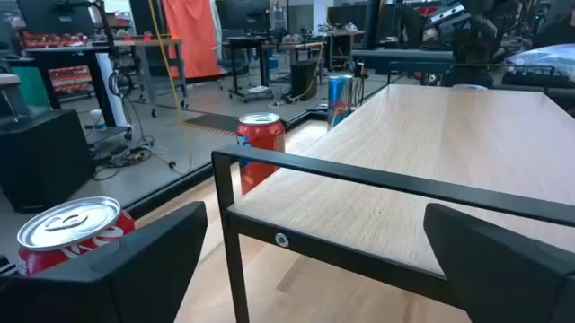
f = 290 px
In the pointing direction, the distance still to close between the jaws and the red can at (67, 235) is 5.2 centimeters.
